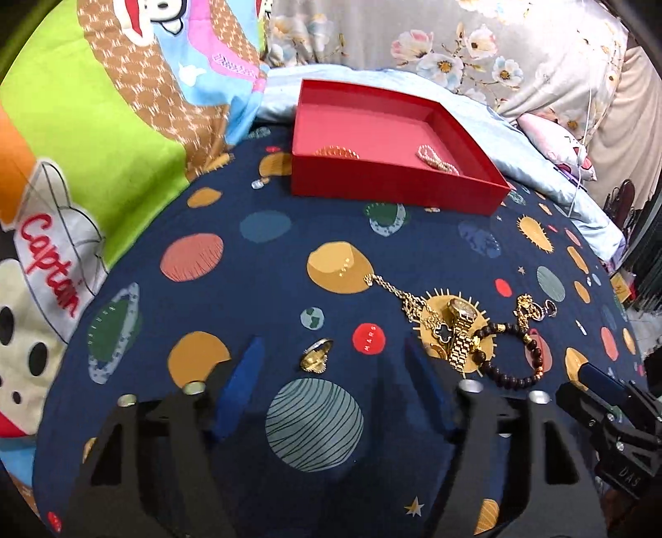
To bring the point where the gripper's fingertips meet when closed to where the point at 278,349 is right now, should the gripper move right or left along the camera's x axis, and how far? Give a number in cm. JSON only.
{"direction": "left", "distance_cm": 2.8}

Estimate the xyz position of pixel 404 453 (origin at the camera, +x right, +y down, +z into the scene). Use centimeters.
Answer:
(3.6, 9.2, 9.8)

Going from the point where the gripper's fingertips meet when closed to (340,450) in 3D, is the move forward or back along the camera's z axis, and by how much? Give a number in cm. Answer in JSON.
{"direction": "back", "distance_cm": 3.3}

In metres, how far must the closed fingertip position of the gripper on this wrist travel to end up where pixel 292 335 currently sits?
0.022

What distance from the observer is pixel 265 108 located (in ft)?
1.144

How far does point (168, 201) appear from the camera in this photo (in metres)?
0.205

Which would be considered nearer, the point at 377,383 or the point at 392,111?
the point at 377,383

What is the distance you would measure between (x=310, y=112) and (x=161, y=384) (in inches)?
15.25

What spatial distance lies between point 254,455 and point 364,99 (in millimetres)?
459

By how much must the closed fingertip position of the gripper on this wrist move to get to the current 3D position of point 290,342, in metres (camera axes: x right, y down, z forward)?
(-0.022, 0.005, 0.003)

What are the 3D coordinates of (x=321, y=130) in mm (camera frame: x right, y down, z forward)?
(-13, -187, 308)

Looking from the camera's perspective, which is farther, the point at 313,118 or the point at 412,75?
the point at 412,75

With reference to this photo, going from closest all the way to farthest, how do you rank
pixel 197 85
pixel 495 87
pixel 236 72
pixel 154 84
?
pixel 154 84
pixel 197 85
pixel 236 72
pixel 495 87

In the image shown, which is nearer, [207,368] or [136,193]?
[207,368]

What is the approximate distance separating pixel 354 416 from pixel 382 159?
0.279 metres

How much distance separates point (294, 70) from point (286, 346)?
0.946 metres

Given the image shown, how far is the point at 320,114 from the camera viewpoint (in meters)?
0.336

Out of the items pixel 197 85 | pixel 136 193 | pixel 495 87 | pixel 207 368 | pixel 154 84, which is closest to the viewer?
pixel 207 368

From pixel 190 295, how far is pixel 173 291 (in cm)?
1.3

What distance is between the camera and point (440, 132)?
352 mm

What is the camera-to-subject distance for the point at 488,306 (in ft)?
0.564

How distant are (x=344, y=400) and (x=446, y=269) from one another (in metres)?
0.131

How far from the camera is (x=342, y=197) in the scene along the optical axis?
233 mm

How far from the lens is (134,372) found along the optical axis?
10.1 centimetres

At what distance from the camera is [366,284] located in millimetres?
169

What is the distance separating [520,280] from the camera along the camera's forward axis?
0.644 feet

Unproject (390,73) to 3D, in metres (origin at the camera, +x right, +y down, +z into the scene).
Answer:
(0.262, -0.870, 0.860)
